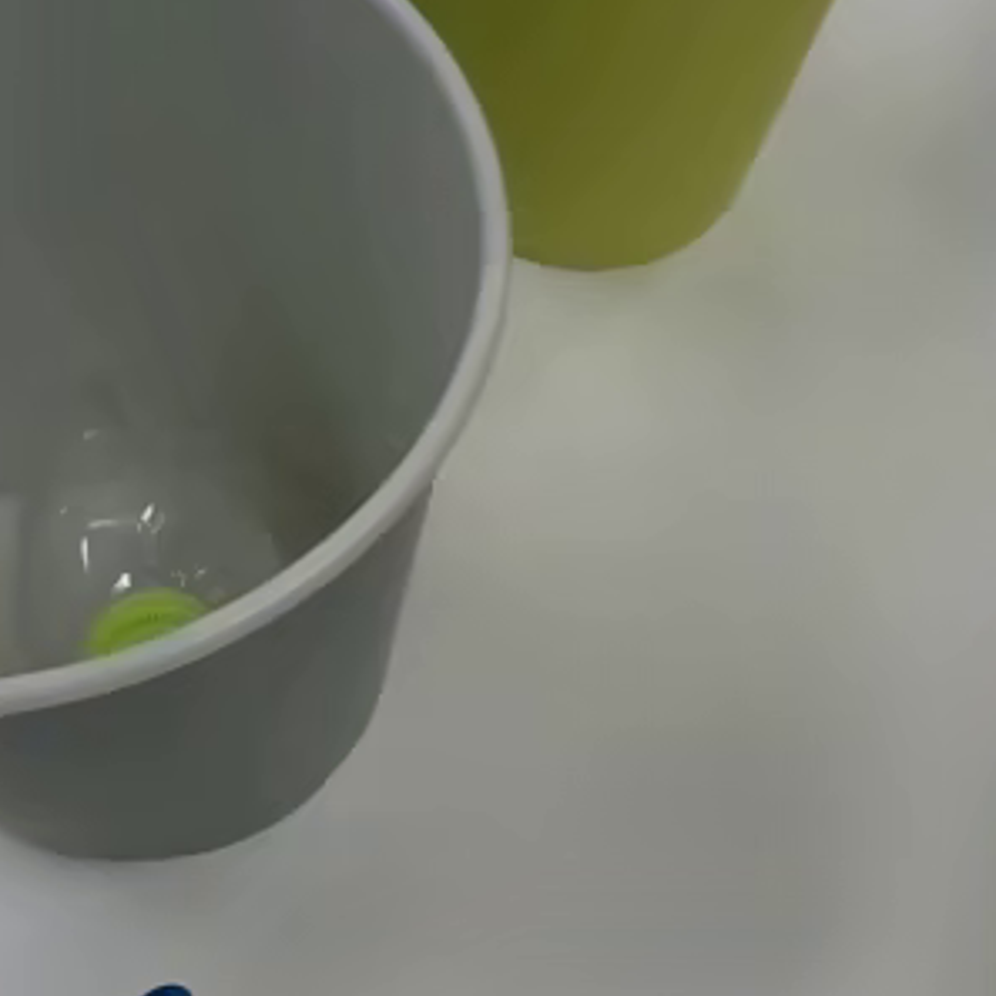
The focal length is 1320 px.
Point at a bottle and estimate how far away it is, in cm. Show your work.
Pixel: (112, 541)
Endpoints: (20, 574), (245, 477)
Size in the image = sqrt((245 - 20)**2 + (574 - 477)**2) = 245 px
Physical size ~ 8.2 cm
Depth = focal length * physical size / size in the image = 1320 * 8.2 / 245 = 44.2 cm
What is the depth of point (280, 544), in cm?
47.2
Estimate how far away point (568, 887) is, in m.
0.457
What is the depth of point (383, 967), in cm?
43.4
